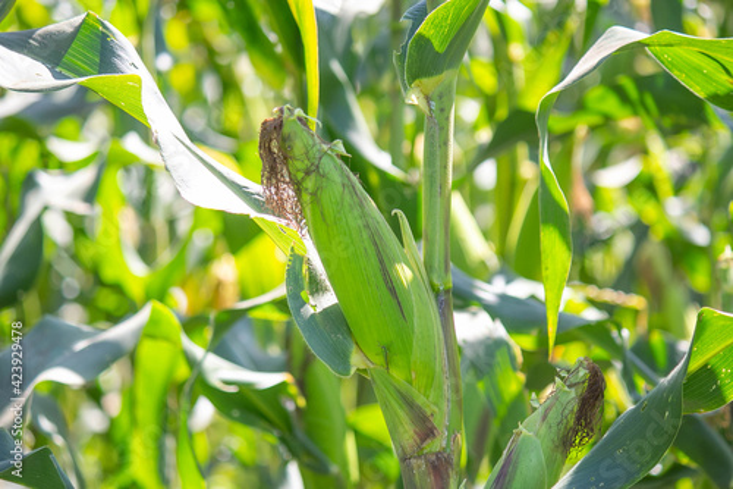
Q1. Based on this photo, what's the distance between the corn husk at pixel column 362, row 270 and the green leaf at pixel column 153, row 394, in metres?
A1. Straight line: 0.512 metres.

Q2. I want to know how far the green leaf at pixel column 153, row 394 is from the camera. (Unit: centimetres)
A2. Looks like 114.7 centimetres.

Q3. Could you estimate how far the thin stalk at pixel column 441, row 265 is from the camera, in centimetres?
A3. Its depth is about 74.6 centimetres.

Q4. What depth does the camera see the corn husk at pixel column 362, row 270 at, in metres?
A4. It's about 0.706 metres away.

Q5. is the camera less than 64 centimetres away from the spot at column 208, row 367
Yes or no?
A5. no

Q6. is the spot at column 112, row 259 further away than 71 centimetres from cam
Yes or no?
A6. yes

